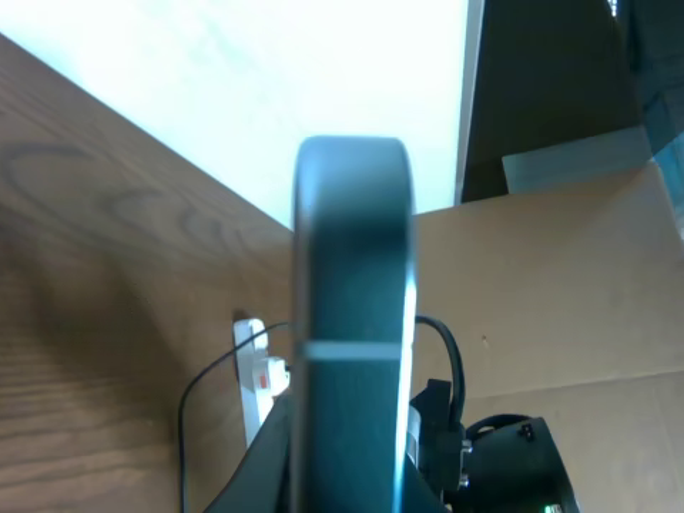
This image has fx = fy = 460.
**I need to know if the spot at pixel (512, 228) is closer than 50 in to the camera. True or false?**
true

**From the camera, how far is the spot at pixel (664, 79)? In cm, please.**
about 296.2 cm

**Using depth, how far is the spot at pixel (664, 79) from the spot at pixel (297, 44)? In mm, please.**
about 3426 mm

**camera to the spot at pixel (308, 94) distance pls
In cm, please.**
about 52.2 cm

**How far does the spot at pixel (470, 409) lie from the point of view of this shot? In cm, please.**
about 98.0 cm

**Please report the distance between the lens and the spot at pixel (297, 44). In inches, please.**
about 17.1 in

